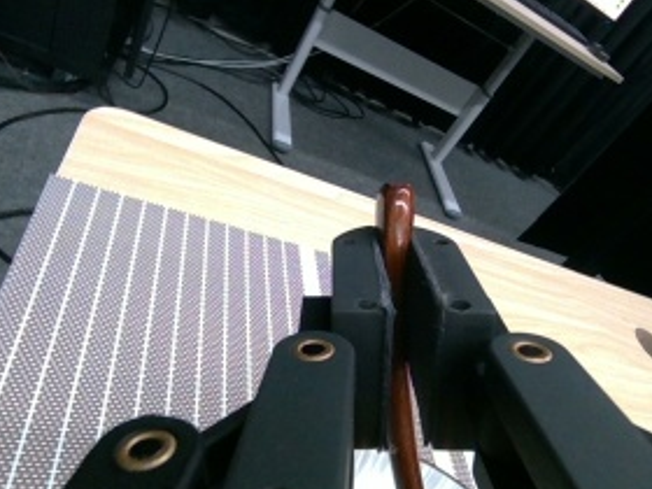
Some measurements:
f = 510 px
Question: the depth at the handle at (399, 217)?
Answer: Approx. 10 centimetres.

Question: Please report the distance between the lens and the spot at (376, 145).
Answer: Approx. 208 centimetres.

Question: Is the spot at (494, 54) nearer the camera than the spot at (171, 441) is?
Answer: No.

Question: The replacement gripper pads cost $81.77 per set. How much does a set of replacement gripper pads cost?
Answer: $81.77

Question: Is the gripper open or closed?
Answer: Closed around an object

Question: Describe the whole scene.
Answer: A black gripper with brass-coloured rings at its joints holds a slim, shiny brown object upright over a light wooden table. A woven mat with white stripes covers the left part of the table. Behind it are a grey carpeted floor with loose cables, the metal legs of another desk and dark curtains.

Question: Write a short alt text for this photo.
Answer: A black robot gripper holds a glossy reddish-brown stick above a table with a striped placemat.

